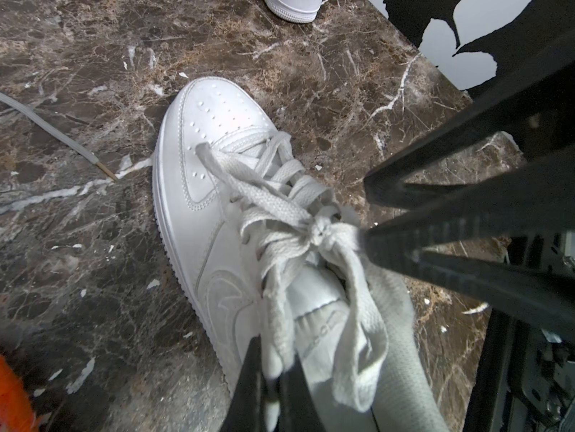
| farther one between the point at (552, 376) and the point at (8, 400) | the point at (552, 376) |
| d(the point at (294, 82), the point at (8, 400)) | 12.5 inches |
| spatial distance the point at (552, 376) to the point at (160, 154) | 15.8 inches |
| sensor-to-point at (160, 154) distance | 6.4 inches |
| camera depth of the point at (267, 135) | 6.1 inches |
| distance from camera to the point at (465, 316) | 10.3 inches |
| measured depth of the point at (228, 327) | 4.5 inches |
